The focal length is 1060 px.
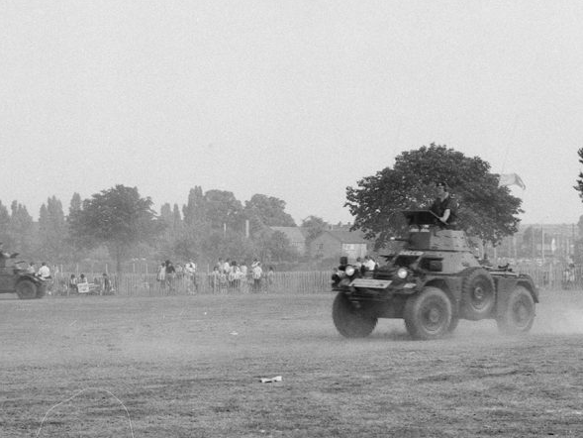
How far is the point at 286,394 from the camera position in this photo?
34.2 ft

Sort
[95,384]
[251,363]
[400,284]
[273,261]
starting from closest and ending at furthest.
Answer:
[95,384] → [251,363] → [400,284] → [273,261]

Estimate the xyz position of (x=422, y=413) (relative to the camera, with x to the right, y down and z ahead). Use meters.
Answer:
(1.13, 1.69, 9.15)

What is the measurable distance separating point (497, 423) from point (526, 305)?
10.8 meters

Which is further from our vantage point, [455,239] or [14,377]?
[455,239]

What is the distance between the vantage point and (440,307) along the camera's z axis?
17.3m

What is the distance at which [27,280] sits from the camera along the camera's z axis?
128 ft

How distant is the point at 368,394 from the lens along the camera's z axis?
34.0 feet

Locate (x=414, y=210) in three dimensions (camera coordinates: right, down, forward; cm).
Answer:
(207, -14, 1799)

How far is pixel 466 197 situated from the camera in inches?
1215

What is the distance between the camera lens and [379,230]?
95.7 feet

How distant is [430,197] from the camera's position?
98.3 feet

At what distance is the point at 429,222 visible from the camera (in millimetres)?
18065

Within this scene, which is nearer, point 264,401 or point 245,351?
point 264,401

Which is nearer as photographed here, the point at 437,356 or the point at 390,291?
the point at 437,356

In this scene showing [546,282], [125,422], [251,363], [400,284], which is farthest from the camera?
[546,282]

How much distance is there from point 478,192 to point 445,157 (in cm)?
235

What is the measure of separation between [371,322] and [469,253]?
6.83 ft

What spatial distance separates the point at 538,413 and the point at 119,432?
3533mm

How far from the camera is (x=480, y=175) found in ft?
103

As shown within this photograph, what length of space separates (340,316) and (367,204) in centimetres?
1196

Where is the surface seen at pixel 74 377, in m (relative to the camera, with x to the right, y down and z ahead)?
(-2.58, 1.88, 12.46)

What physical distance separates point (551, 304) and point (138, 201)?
36.1 meters
